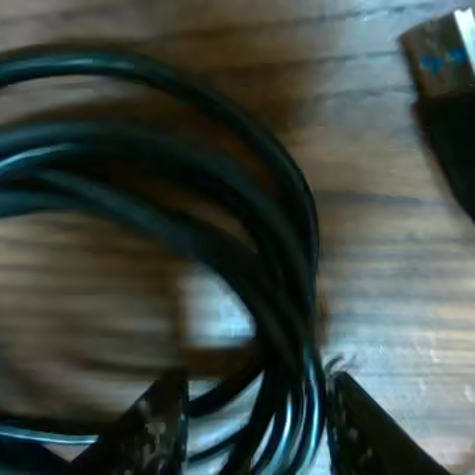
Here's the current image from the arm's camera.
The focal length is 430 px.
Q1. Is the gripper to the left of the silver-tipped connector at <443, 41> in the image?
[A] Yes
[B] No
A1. A

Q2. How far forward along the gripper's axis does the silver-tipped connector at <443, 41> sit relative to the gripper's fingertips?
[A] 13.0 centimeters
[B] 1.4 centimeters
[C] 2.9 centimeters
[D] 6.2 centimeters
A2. B

